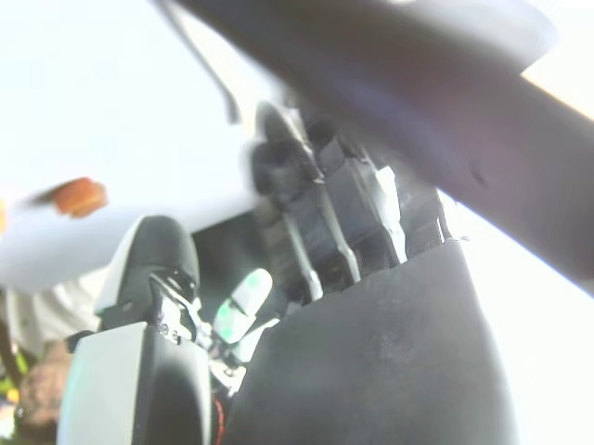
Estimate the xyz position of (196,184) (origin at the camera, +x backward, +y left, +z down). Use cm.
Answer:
(-48.4, 19.0, -7.4)

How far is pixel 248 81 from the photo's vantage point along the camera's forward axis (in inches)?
11.64

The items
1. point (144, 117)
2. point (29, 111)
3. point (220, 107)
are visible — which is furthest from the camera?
point (220, 107)

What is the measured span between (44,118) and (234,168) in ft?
0.988

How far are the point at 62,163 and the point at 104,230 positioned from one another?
8.93 inches

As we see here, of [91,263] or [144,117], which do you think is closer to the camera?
[144,117]

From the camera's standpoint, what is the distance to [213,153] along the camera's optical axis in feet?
1.347

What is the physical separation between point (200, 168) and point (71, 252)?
255mm

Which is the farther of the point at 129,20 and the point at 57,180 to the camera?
the point at 57,180

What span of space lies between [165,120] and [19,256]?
29.9 centimetres

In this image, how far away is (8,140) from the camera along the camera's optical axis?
0.211 metres

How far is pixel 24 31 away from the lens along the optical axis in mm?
152

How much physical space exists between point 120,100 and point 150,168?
135 mm

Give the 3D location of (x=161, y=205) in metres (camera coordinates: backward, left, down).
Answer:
(-0.489, 0.249, -0.042)

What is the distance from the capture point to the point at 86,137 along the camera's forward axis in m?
0.253

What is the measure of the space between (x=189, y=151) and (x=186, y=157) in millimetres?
13

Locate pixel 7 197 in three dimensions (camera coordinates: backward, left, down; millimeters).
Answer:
(-267, 279, -31)

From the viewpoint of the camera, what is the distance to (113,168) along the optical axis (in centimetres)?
31.9

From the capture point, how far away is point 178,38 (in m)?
0.209

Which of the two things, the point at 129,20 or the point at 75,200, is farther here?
the point at 75,200

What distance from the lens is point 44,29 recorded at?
15.6cm

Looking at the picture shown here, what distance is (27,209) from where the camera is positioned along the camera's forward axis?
0.985 ft

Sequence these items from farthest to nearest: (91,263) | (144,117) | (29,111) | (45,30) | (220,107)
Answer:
(91,263) > (220,107) > (144,117) > (29,111) > (45,30)
